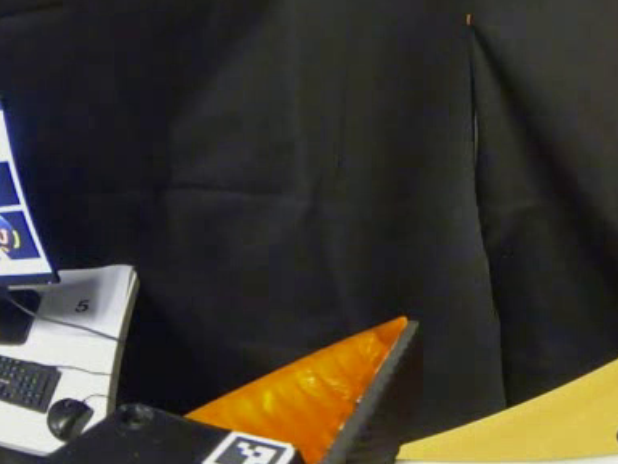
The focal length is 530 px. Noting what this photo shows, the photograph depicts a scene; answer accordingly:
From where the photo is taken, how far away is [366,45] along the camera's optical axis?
611mm

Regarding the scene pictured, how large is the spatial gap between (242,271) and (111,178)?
276 millimetres

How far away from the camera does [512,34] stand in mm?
503

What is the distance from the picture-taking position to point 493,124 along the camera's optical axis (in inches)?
24.11

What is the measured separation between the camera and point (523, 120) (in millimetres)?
552

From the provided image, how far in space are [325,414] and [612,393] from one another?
609mm

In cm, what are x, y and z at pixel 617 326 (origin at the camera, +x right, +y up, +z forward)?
(39.7, -16.5, 60.4)

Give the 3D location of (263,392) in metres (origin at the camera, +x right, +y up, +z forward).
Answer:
(-0.015, -0.044, 0.122)

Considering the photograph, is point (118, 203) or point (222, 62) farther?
point (118, 203)

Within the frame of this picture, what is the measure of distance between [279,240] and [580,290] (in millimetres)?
452

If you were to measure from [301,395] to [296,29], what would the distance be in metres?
0.593

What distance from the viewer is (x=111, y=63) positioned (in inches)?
27.32

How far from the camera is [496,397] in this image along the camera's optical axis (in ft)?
2.945

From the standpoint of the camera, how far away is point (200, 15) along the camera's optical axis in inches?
24.78

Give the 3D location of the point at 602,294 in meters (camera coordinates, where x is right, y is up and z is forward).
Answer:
(0.367, -0.106, 0.588)

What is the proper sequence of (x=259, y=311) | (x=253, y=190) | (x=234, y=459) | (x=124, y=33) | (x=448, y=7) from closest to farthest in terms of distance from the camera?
(x=234, y=459)
(x=448, y=7)
(x=124, y=33)
(x=253, y=190)
(x=259, y=311)

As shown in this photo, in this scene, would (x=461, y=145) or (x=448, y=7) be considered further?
(x=461, y=145)

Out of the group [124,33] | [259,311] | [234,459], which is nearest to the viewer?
[234,459]

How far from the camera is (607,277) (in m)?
0.553

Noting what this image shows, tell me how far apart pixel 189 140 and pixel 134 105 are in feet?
0.346

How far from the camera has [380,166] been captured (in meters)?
0.703

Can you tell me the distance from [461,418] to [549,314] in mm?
377

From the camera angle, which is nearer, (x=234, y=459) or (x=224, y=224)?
(x=234, y=459)
